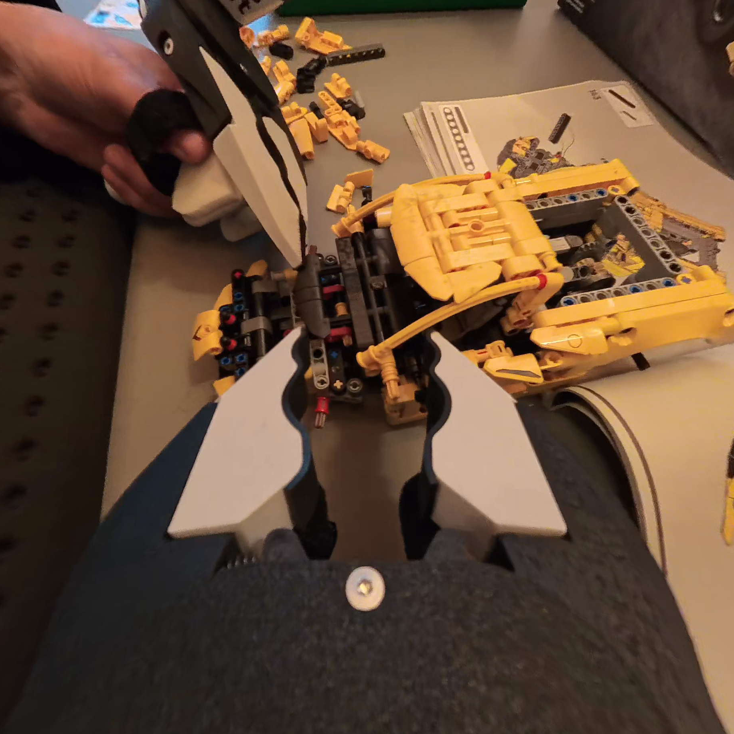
The z-distance from the camera to the spot at pixel (584, 308) is 142 millimetres.
Given the spot at pixel (290, 378) and the spot at pixel (414, 113), the farther one from the lens is the spot at pixel (414, 113).
The camera sees the spot at pixel (588, 32) at a depth of 317 millimetres.
The distance between the lens and the spot at pixel (67, 302) is 188 millimetres.
In camera coordinates, the spot at pixel (219, 239) has a depth of 230 millimetres.
From the lens, the spot at pixel (432, 452) is about 77 millimetres away.
